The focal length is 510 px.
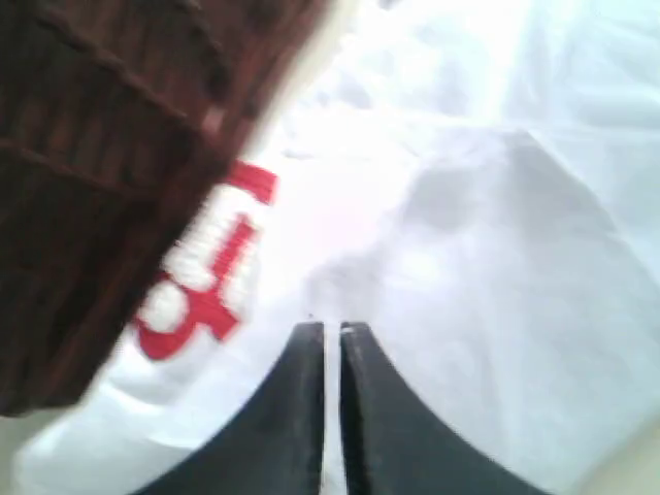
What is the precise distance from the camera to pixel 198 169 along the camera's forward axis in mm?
232

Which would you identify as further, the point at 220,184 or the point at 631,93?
the point at 220,184

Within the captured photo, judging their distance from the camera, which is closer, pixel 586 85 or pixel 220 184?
pixel 586 85

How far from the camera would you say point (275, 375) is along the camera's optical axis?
9.0cm

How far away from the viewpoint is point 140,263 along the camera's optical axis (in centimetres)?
23.0

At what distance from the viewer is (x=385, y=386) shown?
0.087 m

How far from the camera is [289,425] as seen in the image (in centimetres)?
7.5

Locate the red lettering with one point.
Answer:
[211, 306]

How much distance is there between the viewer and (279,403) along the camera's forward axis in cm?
8.1

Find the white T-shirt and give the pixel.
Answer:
[464, 257]

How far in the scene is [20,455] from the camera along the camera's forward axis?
261 mm

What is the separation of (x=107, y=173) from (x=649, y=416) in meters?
0.211

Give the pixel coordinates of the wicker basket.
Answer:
(93,156)

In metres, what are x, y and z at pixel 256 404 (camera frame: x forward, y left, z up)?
(0.081, 0.011, -0.029)

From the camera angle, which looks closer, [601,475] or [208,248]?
[601,475]

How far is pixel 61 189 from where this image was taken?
172 millimetres

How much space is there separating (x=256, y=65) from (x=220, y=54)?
0.094 feet

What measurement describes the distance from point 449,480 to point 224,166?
205mm

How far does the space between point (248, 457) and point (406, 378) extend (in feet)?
0.456

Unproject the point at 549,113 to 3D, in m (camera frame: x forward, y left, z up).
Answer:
(0.199, -0.086, 0.043)
